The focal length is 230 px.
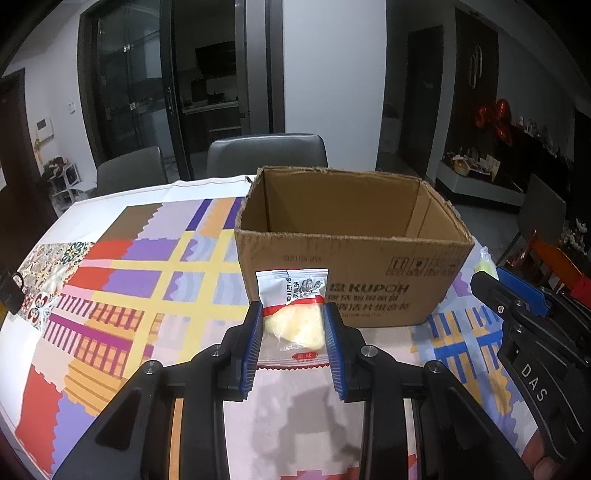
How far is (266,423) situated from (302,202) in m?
0.28

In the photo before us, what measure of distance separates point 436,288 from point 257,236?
19.6 cm

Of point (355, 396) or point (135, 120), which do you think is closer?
point (355, 396)

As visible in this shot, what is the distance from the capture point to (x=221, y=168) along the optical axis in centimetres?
65.1

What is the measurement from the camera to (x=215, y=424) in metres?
0.04

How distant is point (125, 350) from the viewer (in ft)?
0.78

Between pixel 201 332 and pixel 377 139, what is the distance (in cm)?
142.5

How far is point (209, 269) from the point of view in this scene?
36.1cm

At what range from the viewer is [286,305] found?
4.82 inches

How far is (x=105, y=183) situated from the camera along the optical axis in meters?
0.68

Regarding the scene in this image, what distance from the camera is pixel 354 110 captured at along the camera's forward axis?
1.13 metres

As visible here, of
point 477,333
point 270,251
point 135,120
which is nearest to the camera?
point 270,251

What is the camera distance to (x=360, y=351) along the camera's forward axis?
7.4cm

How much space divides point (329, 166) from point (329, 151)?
0.326 feet

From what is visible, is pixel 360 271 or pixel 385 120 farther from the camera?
pixel 385 120

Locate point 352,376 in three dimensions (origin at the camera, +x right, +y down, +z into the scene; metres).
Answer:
(0.020, 0.041, 0.066)

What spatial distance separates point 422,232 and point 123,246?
1.911ft

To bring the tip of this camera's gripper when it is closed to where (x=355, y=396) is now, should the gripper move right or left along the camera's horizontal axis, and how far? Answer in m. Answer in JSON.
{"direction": "right", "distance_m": 0.021}

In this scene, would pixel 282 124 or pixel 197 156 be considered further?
pixel 197 156

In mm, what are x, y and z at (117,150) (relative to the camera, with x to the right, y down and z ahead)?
(-1444, -830, 1316)

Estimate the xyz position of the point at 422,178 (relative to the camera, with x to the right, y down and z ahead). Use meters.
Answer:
(1.675, -0.944, 2.485)

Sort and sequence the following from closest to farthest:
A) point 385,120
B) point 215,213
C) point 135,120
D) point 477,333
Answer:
point 477,333 < point 215,213 < point 135,120 < point 385,120

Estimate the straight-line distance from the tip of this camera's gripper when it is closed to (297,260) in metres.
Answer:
0.07

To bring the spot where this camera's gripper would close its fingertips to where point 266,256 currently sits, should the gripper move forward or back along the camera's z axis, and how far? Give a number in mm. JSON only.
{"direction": "forward", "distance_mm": 64}

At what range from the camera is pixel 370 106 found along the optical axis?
110.2 cm

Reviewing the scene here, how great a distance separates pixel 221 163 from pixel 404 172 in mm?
2650

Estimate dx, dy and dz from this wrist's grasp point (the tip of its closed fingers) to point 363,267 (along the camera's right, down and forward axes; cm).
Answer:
(6.3, -2.0, 6.4)
